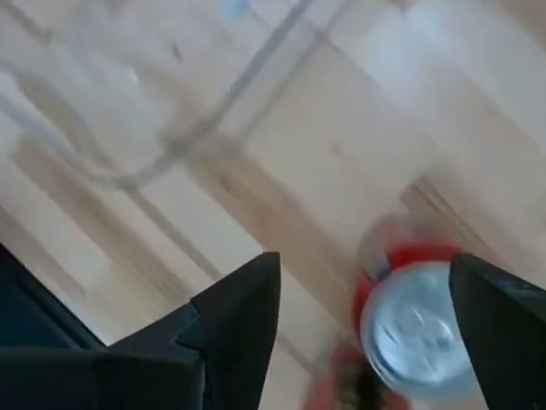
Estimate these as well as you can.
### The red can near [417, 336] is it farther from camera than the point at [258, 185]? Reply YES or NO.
NO

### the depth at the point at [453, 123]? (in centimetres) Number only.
25.1

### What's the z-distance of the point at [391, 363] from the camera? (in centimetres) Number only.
15.4

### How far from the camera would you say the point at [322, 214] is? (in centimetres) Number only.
27.8

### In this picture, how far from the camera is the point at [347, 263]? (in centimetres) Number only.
27.7

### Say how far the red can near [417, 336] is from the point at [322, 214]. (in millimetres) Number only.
137

